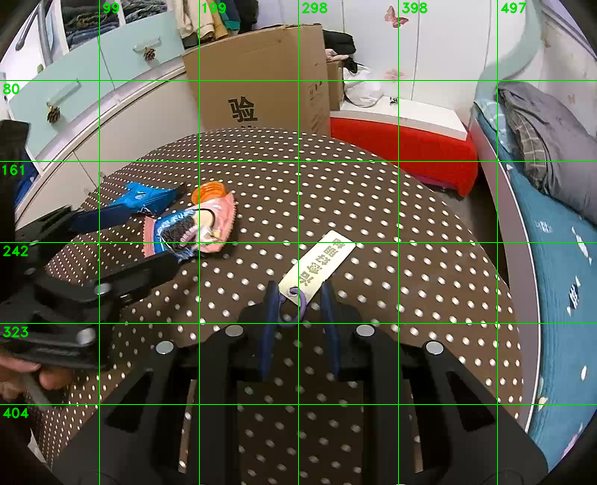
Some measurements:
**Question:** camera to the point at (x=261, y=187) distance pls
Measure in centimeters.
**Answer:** 19.6

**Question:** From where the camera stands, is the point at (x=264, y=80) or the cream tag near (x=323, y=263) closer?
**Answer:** cream tag near (x=323, y=263)

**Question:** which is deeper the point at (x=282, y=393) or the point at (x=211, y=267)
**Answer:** point at (x=211, y=267)

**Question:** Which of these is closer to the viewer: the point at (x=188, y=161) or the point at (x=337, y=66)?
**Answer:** point at (x=188, y=161)

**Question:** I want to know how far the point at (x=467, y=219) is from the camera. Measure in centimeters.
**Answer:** 97.5

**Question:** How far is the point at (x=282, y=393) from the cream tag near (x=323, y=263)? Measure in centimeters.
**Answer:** 8.1

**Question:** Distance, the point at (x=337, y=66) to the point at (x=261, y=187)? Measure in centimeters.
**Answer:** 97.5

